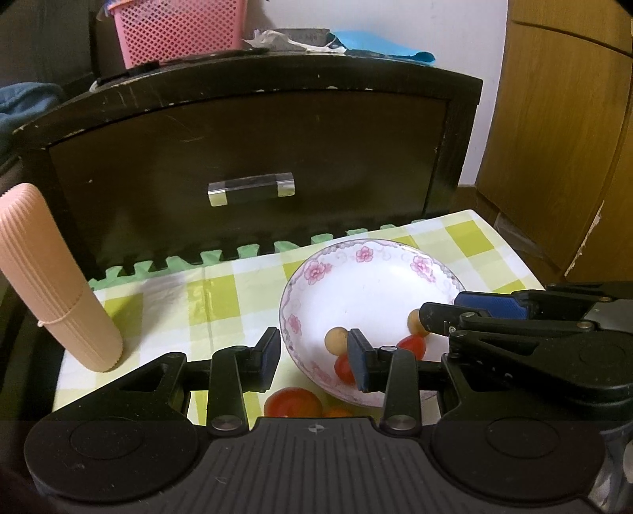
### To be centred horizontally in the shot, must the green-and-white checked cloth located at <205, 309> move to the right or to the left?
right

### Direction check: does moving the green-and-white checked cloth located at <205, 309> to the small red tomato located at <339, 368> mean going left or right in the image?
right

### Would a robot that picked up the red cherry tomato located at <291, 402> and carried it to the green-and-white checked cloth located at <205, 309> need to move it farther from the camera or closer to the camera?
farther

